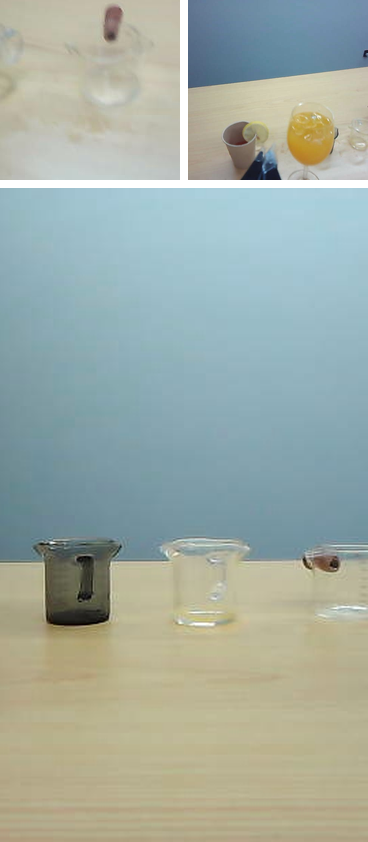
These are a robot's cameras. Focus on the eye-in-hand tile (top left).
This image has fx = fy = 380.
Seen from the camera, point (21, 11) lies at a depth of 497 mm.
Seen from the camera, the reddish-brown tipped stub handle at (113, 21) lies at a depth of 372 mm.
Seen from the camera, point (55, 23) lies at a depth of 466 mm.
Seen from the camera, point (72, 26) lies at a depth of 456 mm.
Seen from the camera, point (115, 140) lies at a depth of 316 mm.
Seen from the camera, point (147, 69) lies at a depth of 379 mm.
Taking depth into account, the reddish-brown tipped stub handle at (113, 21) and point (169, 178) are 164 mm apart.
